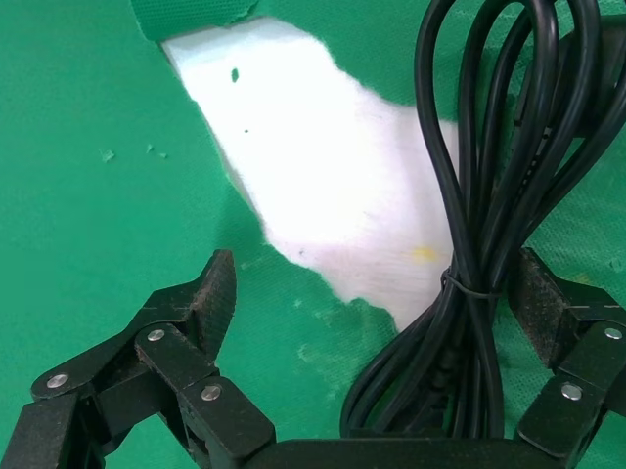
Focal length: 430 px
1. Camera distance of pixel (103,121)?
21.4 cm
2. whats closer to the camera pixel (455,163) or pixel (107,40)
pixel (455,163)
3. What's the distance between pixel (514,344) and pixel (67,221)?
22.2 cm
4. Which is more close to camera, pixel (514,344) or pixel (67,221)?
pixel (514,344)
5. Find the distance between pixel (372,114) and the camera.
17.3 cm
